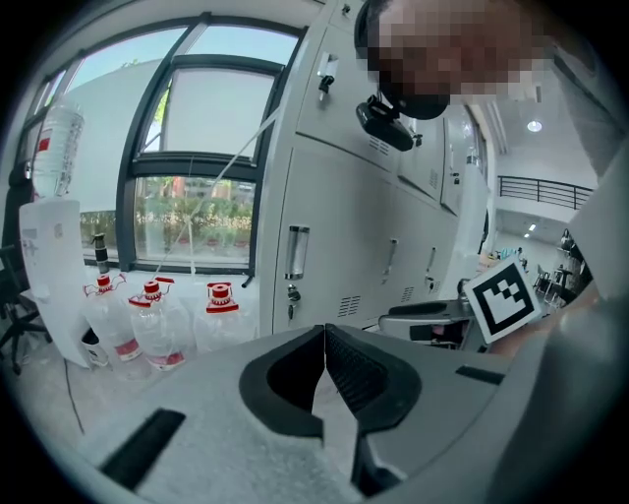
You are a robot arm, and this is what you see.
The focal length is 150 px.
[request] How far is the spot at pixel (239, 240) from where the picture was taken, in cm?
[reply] 88.4 centimeters
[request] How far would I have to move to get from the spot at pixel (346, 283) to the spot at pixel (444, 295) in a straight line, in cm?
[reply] 73.3 centimeters
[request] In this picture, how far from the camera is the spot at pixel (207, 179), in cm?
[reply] 71.7 centimeters
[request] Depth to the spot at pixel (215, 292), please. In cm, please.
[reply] 47.3 centimeters
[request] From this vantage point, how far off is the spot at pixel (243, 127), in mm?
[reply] 697 millimeters
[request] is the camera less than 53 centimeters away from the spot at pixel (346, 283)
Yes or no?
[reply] yes
